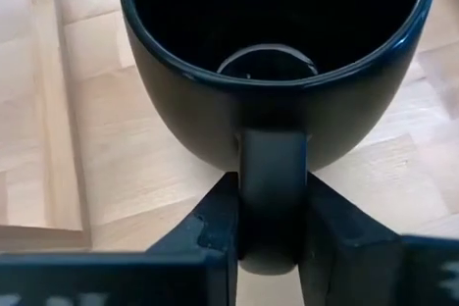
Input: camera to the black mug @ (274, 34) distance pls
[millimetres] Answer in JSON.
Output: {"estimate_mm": 163}
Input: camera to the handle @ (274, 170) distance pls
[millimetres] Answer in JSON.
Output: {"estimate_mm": 81}
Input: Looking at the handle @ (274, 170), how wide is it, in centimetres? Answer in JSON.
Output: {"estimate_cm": 1.6}
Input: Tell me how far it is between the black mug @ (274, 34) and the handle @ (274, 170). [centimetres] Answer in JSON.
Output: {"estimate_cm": 10.2}
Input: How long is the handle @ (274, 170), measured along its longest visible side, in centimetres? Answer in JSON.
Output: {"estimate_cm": 3.9}
